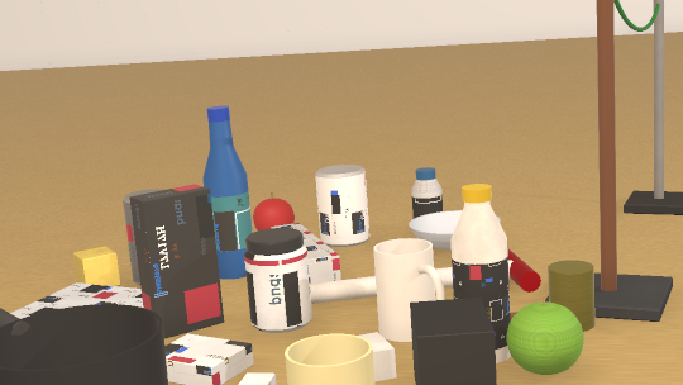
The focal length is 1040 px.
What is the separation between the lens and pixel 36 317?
1.03 meters

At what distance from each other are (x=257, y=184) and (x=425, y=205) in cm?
54.0

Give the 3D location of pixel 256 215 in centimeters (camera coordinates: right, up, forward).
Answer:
(-13.1, -3.6, 159.4)

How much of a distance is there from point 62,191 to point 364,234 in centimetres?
79.9

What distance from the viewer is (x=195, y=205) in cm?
120.2

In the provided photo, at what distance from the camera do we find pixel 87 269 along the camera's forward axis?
4.586ft

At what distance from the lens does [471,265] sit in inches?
40.99

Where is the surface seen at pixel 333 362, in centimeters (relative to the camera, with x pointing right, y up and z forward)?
(-0.8, -15.6, 95.2)

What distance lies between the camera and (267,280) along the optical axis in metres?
1.18

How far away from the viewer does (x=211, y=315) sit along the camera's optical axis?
1.24 m

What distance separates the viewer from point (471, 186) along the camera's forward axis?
1.05m

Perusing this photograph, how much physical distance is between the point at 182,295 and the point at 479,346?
414 millimetres

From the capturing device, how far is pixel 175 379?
1.07 m

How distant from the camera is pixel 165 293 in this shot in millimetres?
1197

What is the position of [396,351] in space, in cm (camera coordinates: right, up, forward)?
(5.9, -17.1, 111.6)
